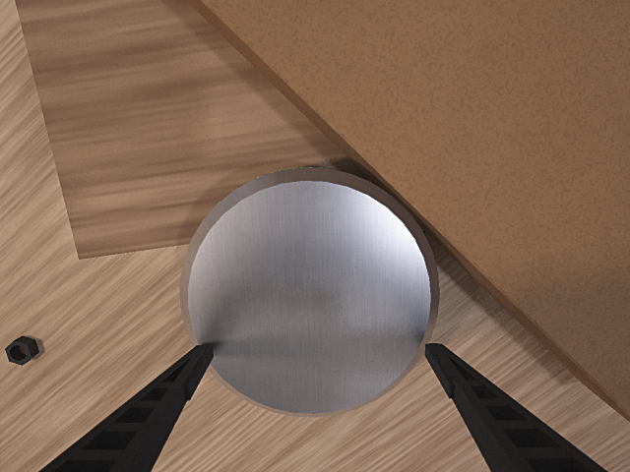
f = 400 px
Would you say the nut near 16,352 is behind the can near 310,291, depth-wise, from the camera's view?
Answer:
Yes
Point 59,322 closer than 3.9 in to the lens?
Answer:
No
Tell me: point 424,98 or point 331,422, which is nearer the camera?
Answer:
Point 424,98
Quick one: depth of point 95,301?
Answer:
6.5 in
